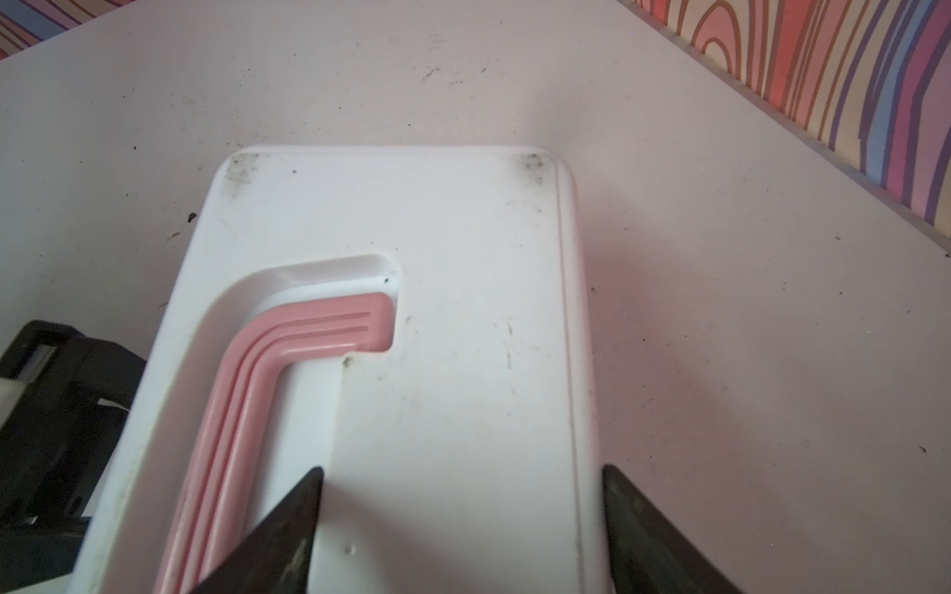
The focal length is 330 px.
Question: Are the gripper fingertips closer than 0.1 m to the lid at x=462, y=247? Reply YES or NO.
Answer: YES

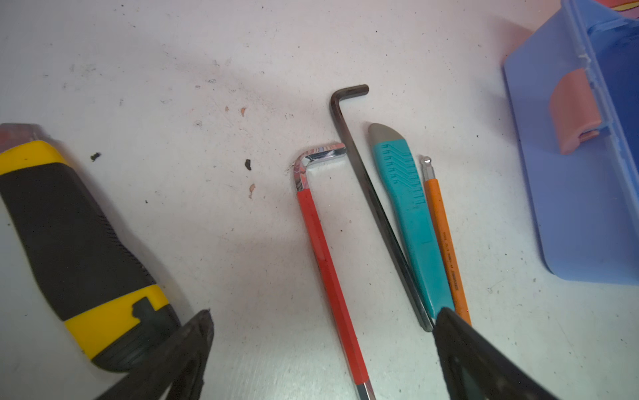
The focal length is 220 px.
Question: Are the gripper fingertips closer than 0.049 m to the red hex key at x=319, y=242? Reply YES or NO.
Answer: NO

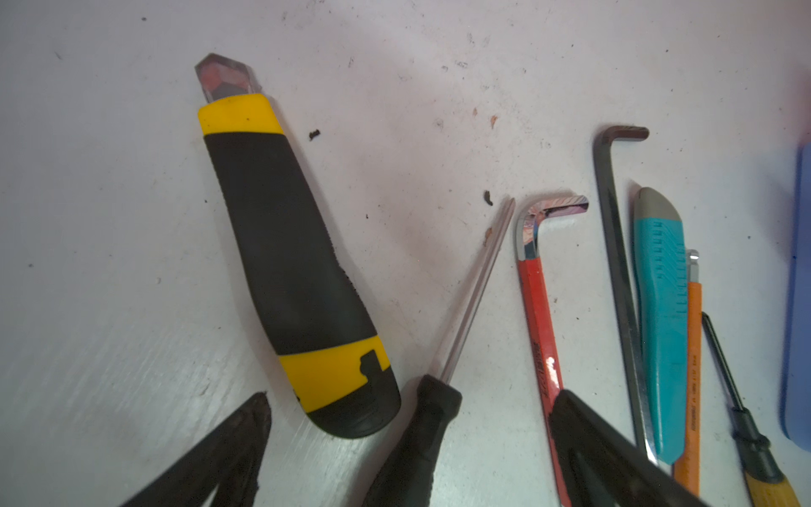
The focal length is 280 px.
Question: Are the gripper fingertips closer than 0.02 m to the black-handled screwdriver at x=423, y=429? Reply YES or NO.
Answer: NO

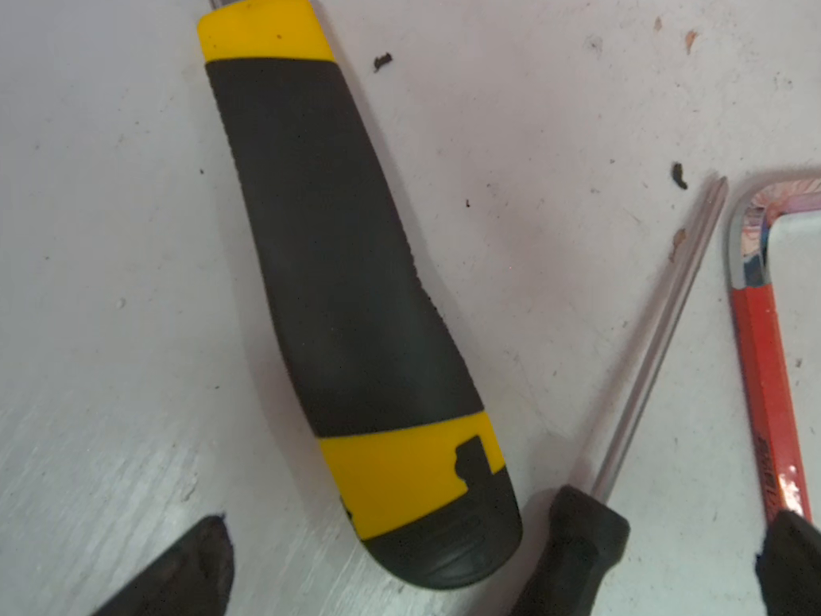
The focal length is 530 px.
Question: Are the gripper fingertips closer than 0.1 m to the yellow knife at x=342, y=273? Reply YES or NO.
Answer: YES

